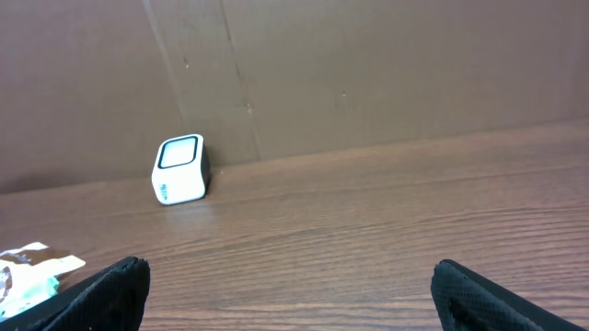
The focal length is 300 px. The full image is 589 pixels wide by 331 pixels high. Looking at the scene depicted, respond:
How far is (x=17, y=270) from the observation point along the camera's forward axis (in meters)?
0.388

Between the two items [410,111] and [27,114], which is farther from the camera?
[27,114]

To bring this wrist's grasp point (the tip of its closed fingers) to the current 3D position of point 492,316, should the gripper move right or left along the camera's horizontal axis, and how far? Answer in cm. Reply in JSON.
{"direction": "right", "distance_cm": 4.6}

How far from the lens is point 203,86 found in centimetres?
60.2

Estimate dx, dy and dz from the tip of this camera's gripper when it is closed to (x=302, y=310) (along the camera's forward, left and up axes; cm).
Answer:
(19.8, -1.0, -10.9)

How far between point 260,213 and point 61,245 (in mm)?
338

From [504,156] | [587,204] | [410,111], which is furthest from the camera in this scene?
[410,111]

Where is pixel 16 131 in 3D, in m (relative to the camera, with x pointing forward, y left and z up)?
(0.694, 0.647, 0.076)

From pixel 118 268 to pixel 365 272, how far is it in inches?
11.22

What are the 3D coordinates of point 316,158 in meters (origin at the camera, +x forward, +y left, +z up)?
(0.608, -0.049, 0.011)

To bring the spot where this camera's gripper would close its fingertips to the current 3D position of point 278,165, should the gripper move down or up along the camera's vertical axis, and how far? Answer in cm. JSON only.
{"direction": "up", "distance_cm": 3.1}

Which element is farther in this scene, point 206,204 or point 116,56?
point 116,56

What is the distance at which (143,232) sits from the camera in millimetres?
478

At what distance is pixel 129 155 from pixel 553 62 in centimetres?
87.0

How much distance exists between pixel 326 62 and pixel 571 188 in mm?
410

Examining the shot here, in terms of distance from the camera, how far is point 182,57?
582 millimetres

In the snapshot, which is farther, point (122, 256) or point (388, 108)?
point (388, 108)

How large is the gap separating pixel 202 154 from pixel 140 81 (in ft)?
0.708

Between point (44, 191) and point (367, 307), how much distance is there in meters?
0.811

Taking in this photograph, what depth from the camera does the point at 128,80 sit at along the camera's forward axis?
613 millimetres

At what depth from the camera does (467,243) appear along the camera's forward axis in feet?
1.083

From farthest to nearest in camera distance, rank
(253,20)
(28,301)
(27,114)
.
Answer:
1. (27,114)
2. (253,20)
3. (28,301)

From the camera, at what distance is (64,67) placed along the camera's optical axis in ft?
2.018

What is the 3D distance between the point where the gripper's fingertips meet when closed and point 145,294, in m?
0.048

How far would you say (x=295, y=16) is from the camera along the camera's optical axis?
1.744 feet

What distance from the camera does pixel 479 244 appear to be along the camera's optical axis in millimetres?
325

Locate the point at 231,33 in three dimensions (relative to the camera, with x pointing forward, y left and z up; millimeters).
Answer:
(555, 113, 244)
